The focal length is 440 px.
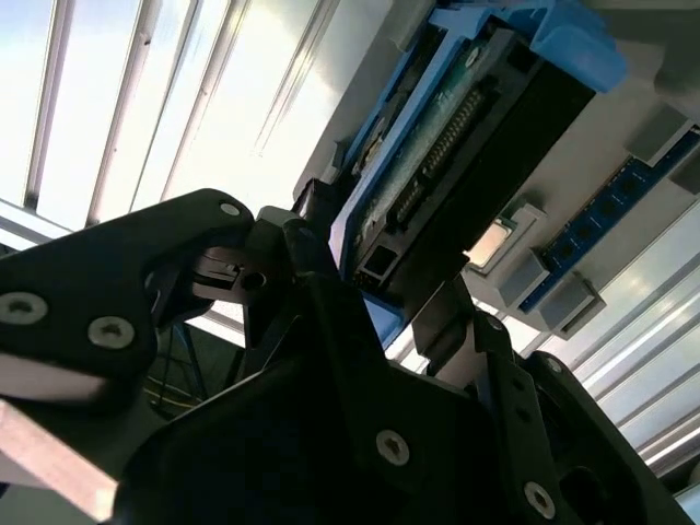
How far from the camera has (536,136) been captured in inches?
3.92

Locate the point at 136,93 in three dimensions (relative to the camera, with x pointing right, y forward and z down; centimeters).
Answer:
(-12.1, 24.5, -9.4)

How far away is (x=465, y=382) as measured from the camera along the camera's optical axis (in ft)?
0.341

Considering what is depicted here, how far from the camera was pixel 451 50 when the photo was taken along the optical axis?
12.4 cm

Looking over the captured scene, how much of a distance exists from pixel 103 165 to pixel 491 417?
273 millimetres

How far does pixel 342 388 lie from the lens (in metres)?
0.072

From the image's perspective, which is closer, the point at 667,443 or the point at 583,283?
the point at 583,283

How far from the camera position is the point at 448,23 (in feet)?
0.462

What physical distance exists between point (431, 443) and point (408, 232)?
5.5 cm

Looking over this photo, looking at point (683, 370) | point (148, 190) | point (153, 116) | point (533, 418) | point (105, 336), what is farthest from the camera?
point (683, 370)

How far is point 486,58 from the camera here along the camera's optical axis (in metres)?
0.102

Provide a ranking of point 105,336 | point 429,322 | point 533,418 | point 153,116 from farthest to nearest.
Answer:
point 153,116 → point 429,322 → point 533,418 → point 105,336

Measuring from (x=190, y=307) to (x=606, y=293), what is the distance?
0.962ft

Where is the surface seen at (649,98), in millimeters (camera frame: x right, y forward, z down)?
(158, 224, -84)

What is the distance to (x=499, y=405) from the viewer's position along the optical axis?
0.088m

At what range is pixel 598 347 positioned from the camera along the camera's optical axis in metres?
0.325

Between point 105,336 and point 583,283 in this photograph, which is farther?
point 583,283

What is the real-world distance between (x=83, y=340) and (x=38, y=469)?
0.020 metres

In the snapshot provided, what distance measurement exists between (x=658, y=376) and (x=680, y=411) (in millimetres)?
51

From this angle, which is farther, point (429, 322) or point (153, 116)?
point (153, 116)

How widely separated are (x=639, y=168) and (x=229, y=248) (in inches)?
9.10

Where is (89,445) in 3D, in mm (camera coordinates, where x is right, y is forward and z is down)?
(-37, 61, 26)

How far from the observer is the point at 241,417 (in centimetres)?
6.8
